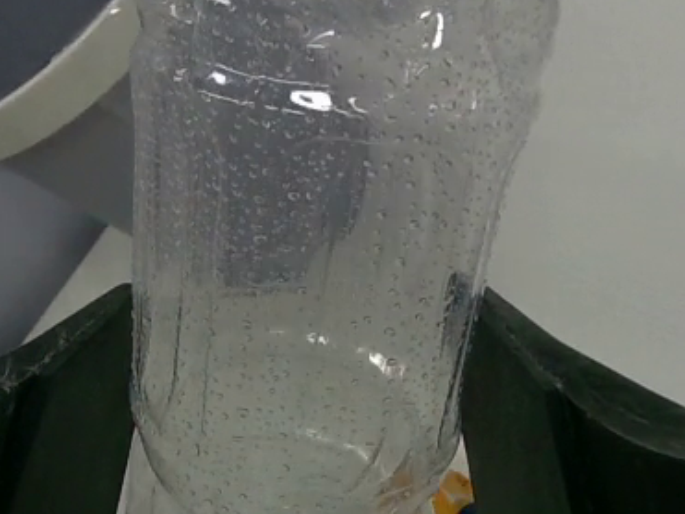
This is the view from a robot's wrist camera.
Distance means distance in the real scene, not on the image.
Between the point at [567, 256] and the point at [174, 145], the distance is 33.7 cm.
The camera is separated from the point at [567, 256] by 47.4 cm.
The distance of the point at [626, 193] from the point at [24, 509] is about 44.8 cm.
